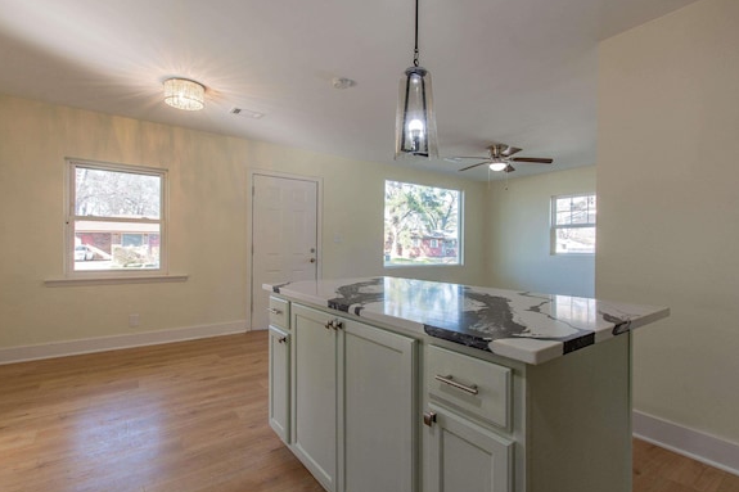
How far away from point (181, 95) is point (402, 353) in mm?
2681

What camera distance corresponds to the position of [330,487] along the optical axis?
4.73 ft

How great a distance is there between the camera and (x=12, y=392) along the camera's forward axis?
2.56 meters

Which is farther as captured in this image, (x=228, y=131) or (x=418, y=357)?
(x=228, y=131)

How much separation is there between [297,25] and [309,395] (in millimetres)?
1998

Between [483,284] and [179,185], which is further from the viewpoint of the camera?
[483,284]

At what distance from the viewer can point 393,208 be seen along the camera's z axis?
18.9 ft

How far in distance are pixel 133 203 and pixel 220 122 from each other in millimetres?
1226

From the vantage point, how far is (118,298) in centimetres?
364

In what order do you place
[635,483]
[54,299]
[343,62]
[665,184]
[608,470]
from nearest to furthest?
[608,470], [635,483], [665,184], [343,62], [54,299]

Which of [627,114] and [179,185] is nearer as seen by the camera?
[627,114]

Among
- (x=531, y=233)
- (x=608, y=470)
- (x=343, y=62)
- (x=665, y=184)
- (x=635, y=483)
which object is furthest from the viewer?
(x=531, y=233)

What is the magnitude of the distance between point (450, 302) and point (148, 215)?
3.64 m

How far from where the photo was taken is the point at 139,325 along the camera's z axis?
3735 mm

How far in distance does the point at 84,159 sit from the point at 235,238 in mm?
1583

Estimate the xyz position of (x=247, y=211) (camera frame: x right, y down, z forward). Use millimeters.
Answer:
(-1476, -417, 4351)

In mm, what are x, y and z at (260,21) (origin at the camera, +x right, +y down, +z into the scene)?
(-612, -1263, 2029)

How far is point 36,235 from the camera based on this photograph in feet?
10.8

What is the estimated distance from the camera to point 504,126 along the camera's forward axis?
3739 millimetres

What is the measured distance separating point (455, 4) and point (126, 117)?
339 centimetres

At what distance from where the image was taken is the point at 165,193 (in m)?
3.87

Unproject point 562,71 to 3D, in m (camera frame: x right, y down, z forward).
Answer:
(1.38, -1.25, 2.54)

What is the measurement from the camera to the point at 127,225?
12.1 feet
